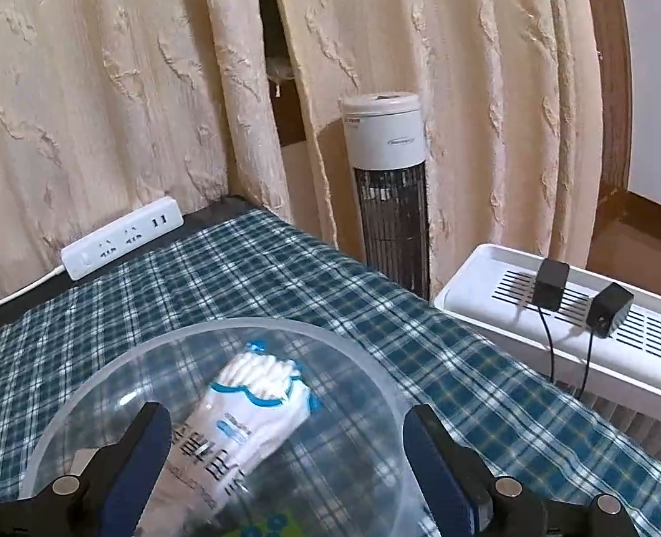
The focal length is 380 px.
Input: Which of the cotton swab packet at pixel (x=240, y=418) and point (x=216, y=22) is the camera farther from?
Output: point (x=216, y=22)
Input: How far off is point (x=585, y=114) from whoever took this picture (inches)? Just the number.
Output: 33.3
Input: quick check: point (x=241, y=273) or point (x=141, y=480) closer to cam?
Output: point (x=141, y=480)
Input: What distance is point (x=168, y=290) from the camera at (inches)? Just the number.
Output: 14.6
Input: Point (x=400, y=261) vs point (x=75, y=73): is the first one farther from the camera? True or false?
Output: true
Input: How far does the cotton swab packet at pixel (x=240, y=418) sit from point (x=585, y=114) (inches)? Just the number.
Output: 45.3
